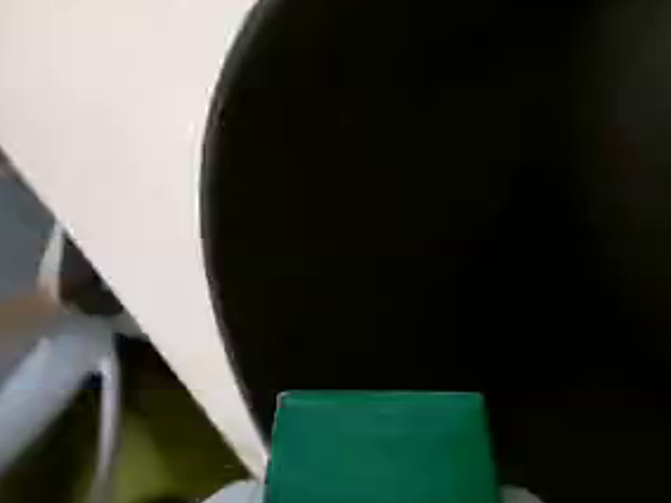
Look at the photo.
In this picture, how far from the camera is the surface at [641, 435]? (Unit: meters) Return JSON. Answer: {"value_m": 0.193}
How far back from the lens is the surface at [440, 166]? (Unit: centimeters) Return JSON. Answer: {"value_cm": 18.4}
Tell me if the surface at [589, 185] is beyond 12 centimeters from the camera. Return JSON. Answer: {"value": true}
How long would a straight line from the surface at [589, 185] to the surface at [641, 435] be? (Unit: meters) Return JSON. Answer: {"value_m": 0.058}
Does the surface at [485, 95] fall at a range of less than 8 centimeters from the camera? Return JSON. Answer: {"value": false}
